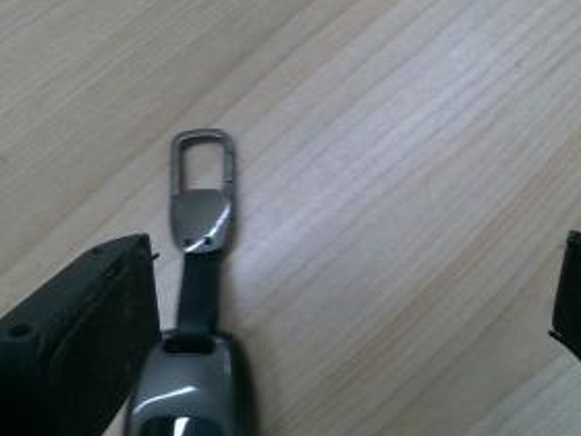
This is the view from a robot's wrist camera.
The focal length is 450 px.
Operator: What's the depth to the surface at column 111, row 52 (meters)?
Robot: The camera is 0.166 meters from the surface at column 111, row 52.
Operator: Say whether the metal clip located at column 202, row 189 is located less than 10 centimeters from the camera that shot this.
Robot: Nope.
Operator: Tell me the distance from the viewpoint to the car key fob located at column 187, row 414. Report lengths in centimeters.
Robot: I'd say 12.3 centimeters.
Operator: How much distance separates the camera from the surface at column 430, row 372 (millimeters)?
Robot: About 138 millimeters.
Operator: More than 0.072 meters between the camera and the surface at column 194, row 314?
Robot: Yep.
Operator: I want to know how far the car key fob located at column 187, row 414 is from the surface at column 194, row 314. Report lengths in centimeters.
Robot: approx 2.8 centimeters
